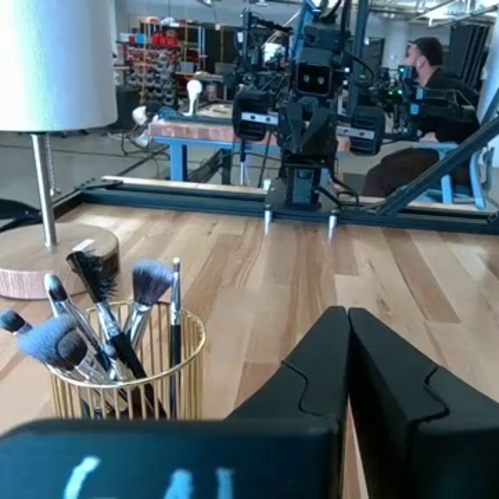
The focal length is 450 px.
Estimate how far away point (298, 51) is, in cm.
55.3
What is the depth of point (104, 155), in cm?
318.6
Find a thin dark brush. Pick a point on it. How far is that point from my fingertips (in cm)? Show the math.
Where the fingertips would meet: pixel (354, 333), depth: about 11.0 cm
Thin dark brush: pixel (153, 276), depth: about 25.0 cm
Ahead = object depth - fingertip depth = 25.0 - 11.0 = 14.0 cm
Right of the fingertips: about -9.9 cm
Down from the fingertips: about -0.7 cm
Distance = sqrt(ahead^2 + right^2 + down^2) = sqrt(14.0^2 + (-9.9)^2 + (-0.7)^2) = 17.2 cm
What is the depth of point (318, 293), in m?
0.512
